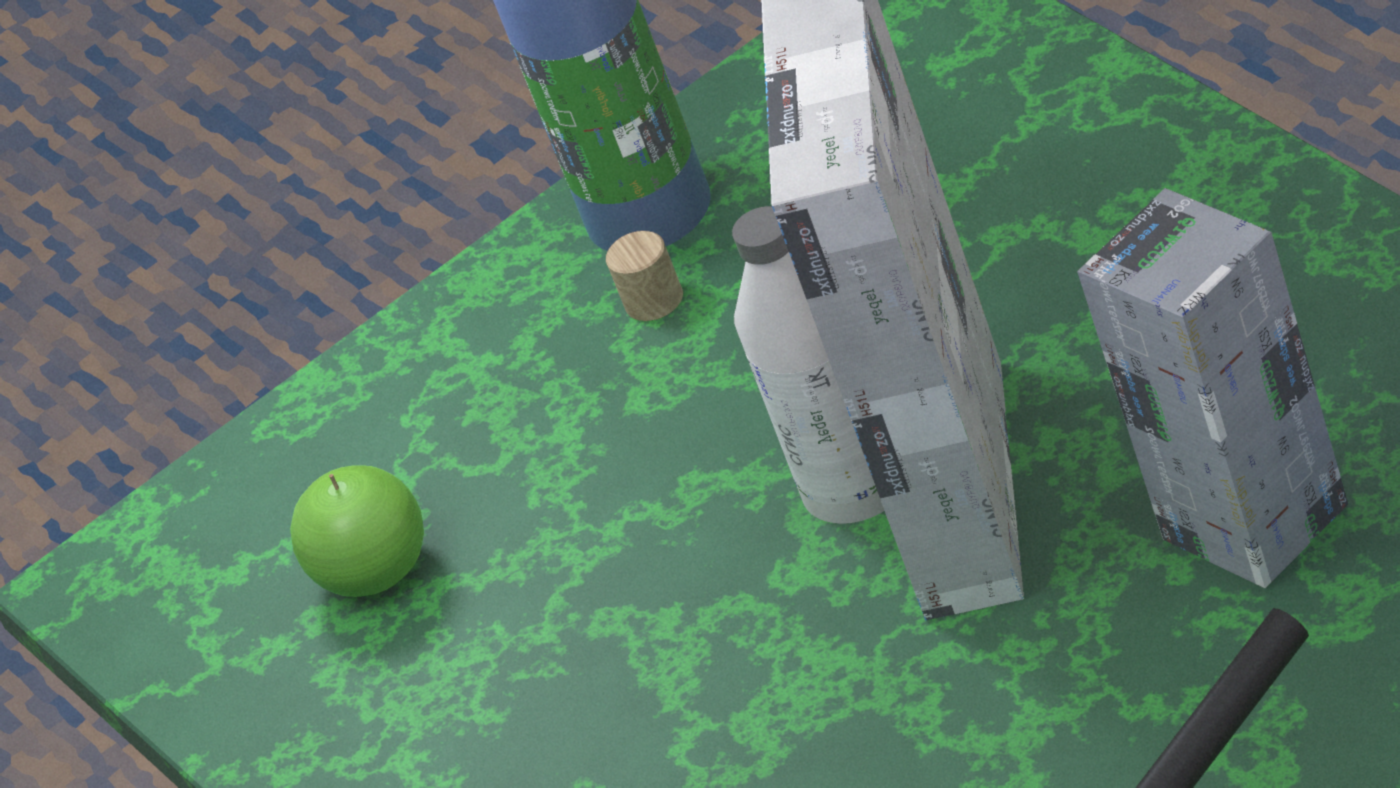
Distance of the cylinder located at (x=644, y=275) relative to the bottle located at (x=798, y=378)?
Approximately 0.24 m.
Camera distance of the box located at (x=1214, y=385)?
Approximately 2.50 m.
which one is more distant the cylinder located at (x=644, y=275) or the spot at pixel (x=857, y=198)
The cylinder located at (x=644, y=275).
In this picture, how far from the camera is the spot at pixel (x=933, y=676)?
Approximately 2.62 m.
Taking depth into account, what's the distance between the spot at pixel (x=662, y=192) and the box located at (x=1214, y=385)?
Approximately 0.50 m.
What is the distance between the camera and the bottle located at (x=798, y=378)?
Approximately 2.64 m.
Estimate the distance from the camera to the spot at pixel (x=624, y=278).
Approximately 2.86 m.
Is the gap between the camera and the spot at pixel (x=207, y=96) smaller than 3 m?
No.
